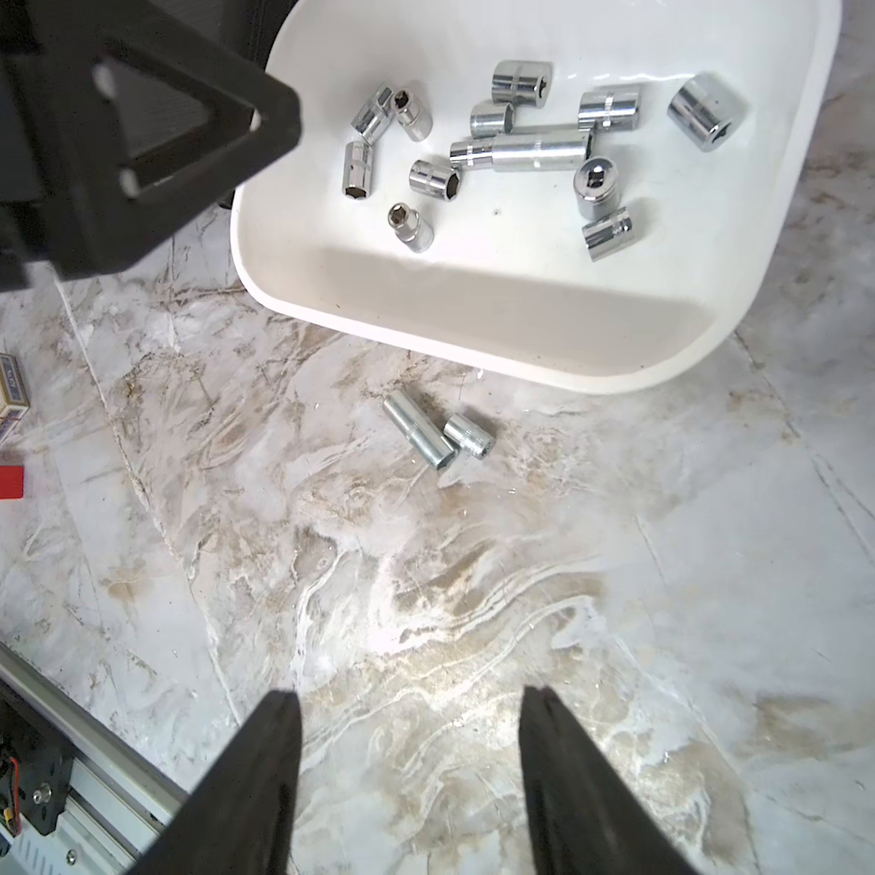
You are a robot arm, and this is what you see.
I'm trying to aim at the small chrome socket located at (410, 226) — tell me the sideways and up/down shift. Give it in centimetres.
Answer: 0.3 cm to the left and 6.4 cm up
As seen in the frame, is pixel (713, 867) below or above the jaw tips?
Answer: below
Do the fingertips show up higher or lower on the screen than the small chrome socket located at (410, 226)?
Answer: lower
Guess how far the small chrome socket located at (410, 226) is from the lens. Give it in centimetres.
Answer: roughly 26.3 cm
